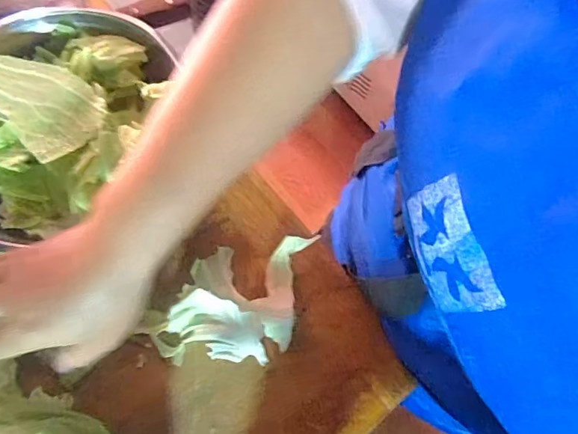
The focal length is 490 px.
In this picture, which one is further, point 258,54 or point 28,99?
point 28,99

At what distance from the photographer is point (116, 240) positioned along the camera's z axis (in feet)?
0.975

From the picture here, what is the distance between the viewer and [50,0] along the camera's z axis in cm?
52.6

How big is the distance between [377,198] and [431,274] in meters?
0.172

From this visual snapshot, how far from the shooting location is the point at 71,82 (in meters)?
0.436

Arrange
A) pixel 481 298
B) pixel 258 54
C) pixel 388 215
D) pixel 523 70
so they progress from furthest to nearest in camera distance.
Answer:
1. pixel 388 215
2. pixel 258 54
3. pixel 481 298
4. pixel 523 70

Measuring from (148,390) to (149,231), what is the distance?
18.4 centimetres

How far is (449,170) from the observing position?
21.7 centimetres

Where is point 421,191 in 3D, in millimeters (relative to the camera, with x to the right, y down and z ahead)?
(63, -12, 238)

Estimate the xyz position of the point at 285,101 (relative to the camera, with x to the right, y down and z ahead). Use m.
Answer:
(-0.002, -0.070, 0.298)

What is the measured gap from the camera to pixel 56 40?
470 millimetres

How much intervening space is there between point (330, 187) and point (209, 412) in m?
0.955

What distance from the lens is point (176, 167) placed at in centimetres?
29.3

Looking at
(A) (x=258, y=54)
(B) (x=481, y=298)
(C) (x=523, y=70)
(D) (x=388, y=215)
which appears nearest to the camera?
(C) (x=523, y=70)

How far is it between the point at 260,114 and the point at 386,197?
0.472 ft

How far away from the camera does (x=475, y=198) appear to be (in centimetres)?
20.7

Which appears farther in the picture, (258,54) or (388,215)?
(388,215)

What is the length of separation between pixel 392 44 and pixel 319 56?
0.049 metres

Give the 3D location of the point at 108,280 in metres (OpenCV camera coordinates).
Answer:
(-0.111, 0.039, 0.298)

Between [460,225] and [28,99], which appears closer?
[460,225]

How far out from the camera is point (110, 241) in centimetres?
29.7

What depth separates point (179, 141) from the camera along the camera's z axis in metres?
0.290

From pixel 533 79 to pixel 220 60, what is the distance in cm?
16.6
